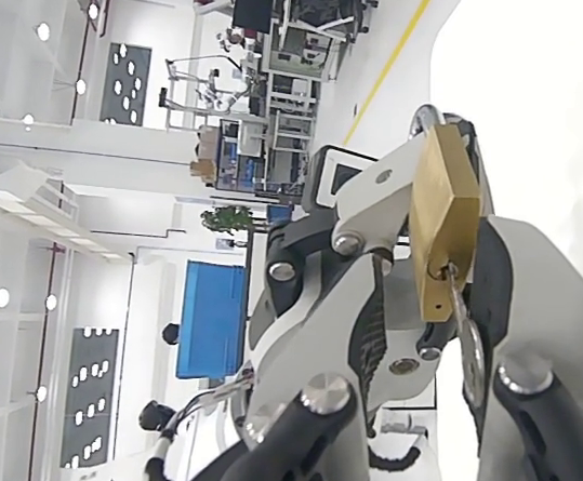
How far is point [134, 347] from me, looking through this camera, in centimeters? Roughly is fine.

Somewhere near 678 cm.

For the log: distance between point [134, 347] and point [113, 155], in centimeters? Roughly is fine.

It comes to 245 cm.

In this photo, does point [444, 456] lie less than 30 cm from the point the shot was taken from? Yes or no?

no

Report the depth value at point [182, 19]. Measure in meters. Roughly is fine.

It's 6.60 m away.

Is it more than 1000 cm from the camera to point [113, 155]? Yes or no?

no

